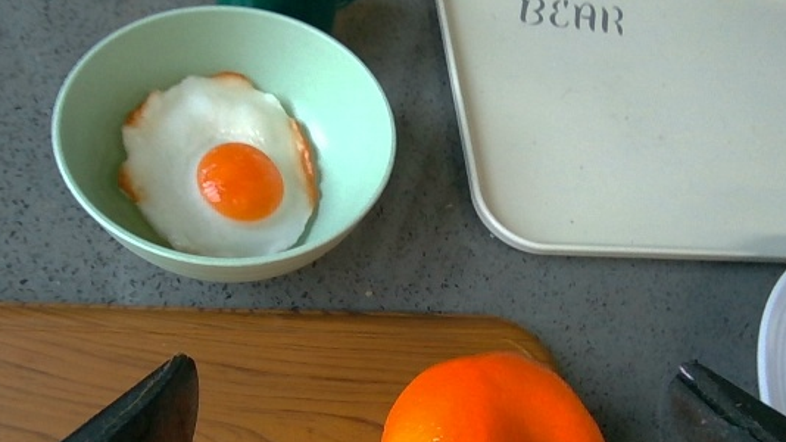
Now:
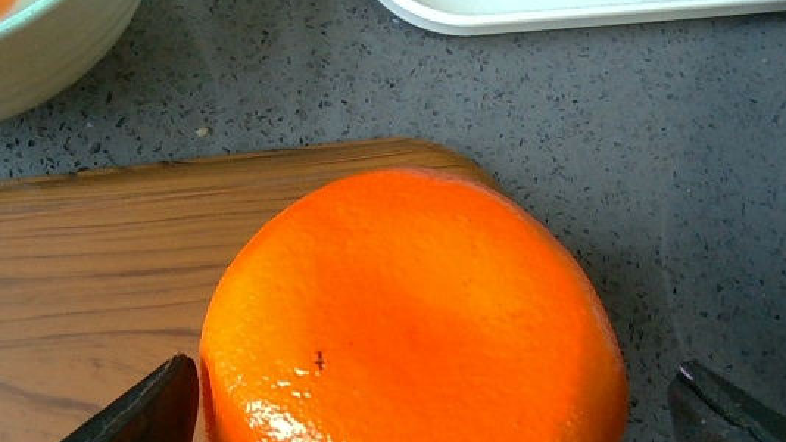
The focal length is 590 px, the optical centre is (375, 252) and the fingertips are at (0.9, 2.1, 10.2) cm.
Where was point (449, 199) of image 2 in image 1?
[545, 380]
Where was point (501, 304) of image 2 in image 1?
[569, 441]
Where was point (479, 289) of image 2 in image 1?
[559, 431]
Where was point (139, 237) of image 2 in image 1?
[338, 358]
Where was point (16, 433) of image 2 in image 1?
out of view
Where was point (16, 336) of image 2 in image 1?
[266, 407]
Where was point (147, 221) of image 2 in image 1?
[344, 348]
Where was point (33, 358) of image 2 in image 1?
[275, 422]
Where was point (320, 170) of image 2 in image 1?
[446, 331]
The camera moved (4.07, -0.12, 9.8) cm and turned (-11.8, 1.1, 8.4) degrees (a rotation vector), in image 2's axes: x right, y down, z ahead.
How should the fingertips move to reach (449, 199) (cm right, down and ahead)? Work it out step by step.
In image 1: (545, 380)
Lens distortion: small
With the camera's turn undone = (545, 380) rotated by (11.8, -1.1, -8.4) degrees = (537, 232)
Disparity in x = 537 - 449 = 88 px
Pixels from centre = 537 - 375 = 162 px
Depth = (focal length * move right - pixels from centre * move ahead) / disparity = (590 * 4.07 - 162 * 9.8) / 88 = (2401.3 - 1587.6) / 88 = 813.7 / 88 = 9.2 cm
Right of the camera = (x - centre x) * depth / focal length = (449 - 375) * 9.2 / 590 = 1.2 cm
Down from the camera = (y - centre y) * depth / focal length = (199 - 252) * 9.2 / 590 = -0.8 cm
From the fingertips = (right, down, depth) - fingertips = (1.2, -0.8, 9.2) - (0.9, 2.1, 10.2) = (0.3, -2.9, -1.0) cm
Between the fingers? no
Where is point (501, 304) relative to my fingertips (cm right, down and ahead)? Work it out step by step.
In image 1: (569, 441)
Lens distortion: small
With the camera's turn undone = (569, 441) rotated by (11.8, -1.1, -8.4) degrees = (565, 286)
Disparity in x = 565 - 501 = 64 px
Pixels from centre = 565 - 375 = 190 px
Depth = (focal length * move right - pixels from centre * move ahead) / disparity = (590 * 4.07 - 190 * 9.8) / 64 = (2401.3 - 1862) / 64 = 539.3 / 64 = 8.4 cm
Right of the camera = (x - centre x) * depth / focal length = (501 - 375) * 8.4 / 590 = 1.8 cm
Down from the camera = (y - centre y) * depth / focal length = (304 - 252) * 8.4 / 590 = 0.7 cm
From the fingertips = (right, down, depth) - fingertips = (1.8, 0.7, 8.4) - (0.9, 2.1, 10.2) = (0.9, -1.4, -1.8) cm
Between the fingers? no
